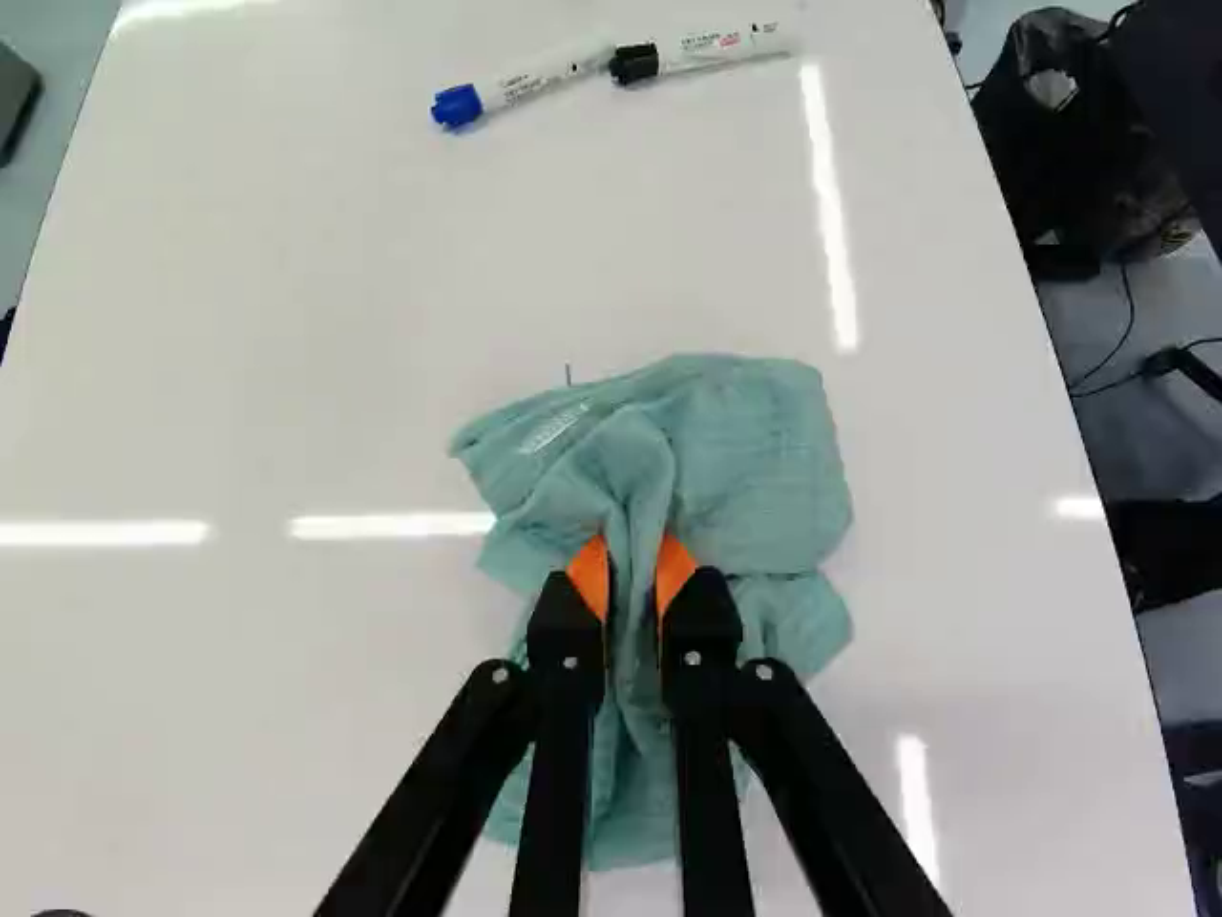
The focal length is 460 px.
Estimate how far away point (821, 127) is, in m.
0.279
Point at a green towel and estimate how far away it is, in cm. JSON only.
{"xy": [737, 469], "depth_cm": 20.0}
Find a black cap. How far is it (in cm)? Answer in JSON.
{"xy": [636, 62], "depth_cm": 27.7}
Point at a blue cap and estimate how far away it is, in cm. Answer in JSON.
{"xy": [461, 106], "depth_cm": 27.2}
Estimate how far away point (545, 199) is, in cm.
27.1
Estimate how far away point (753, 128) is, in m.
0.280
